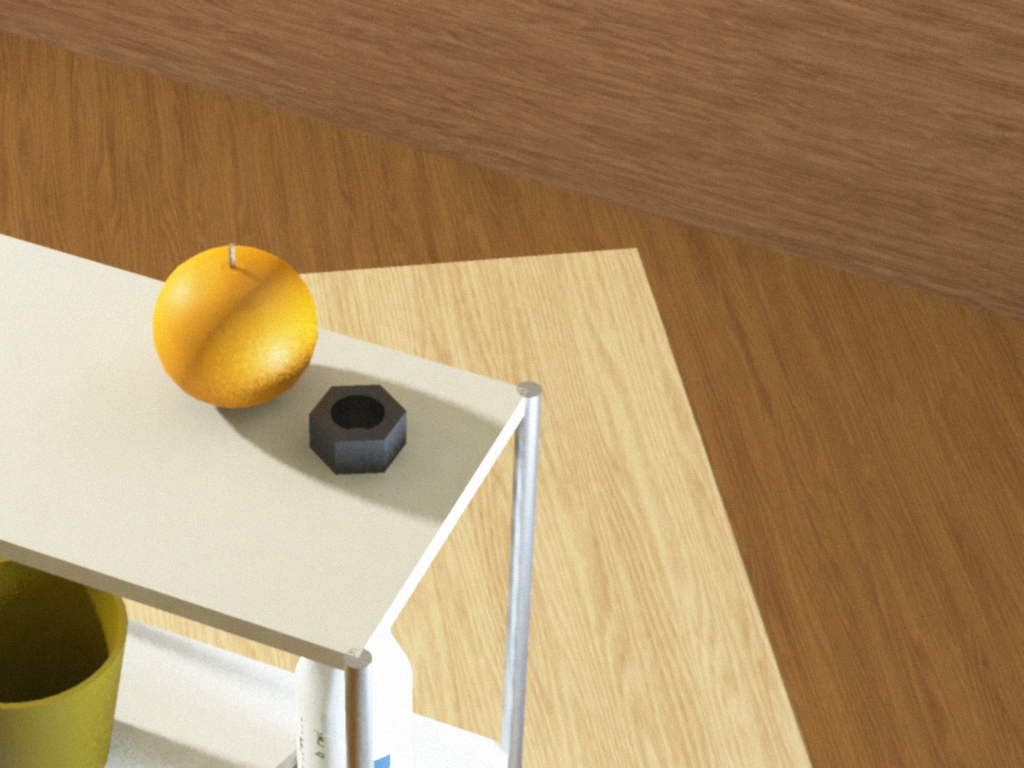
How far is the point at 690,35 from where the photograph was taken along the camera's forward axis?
329.9cm

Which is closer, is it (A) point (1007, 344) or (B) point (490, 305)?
(B) point (490, 305)

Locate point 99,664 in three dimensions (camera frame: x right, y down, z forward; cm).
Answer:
(-18.2, 12.4, 111.4)

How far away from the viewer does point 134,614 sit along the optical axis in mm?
1785

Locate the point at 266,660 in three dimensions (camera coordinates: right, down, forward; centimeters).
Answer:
(-17.1, 19.2, 175.5)

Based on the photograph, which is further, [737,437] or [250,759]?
[737,437]

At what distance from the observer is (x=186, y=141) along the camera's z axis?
141.95 inches

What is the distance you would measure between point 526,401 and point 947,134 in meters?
2.33

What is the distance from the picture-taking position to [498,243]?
344.8 centimetres

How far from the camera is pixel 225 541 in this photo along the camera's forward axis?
92.5 cm

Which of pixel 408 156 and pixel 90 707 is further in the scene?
pixel 408 156

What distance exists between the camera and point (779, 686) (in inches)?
68.99

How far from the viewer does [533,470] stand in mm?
1019

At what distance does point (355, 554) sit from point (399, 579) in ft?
0.07

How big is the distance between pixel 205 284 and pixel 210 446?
0.208 feet

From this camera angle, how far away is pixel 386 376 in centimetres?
99.9

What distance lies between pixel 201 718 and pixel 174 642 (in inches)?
1.95
